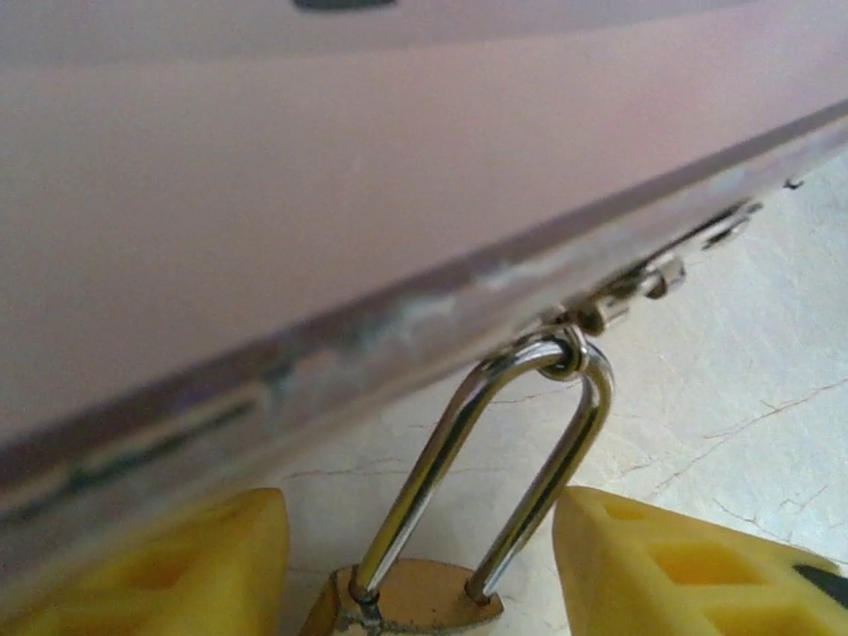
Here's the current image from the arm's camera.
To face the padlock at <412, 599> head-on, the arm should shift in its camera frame down.
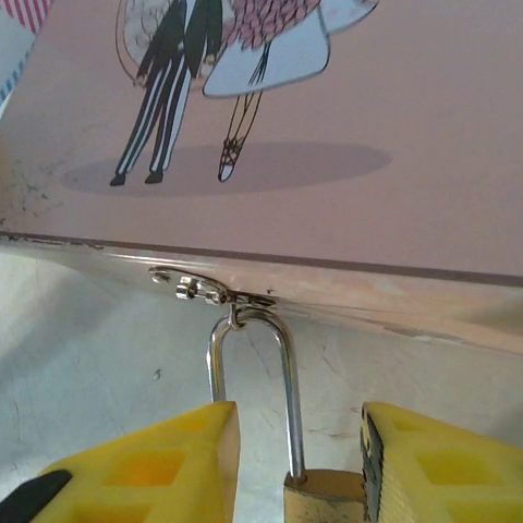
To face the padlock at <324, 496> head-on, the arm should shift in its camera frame down.
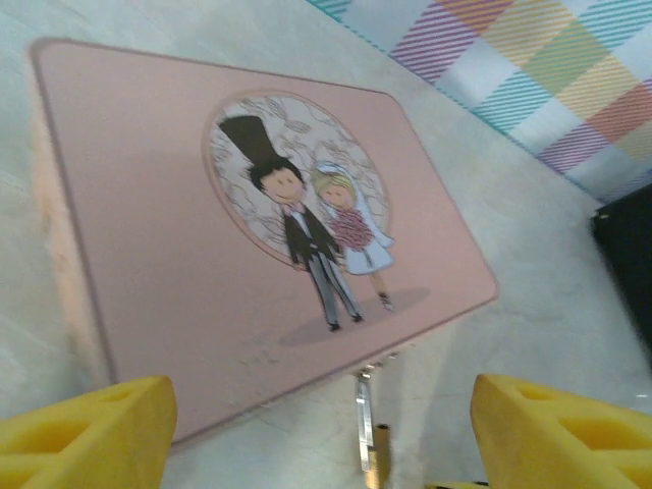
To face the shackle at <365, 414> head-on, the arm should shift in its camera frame down.
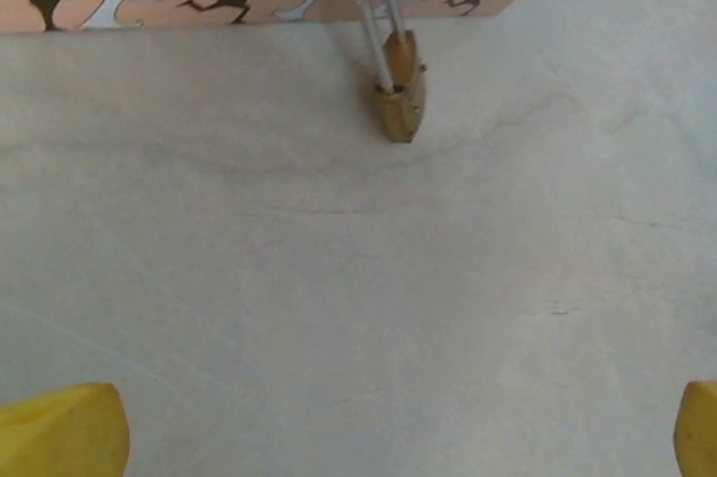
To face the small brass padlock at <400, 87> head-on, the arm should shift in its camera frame up.
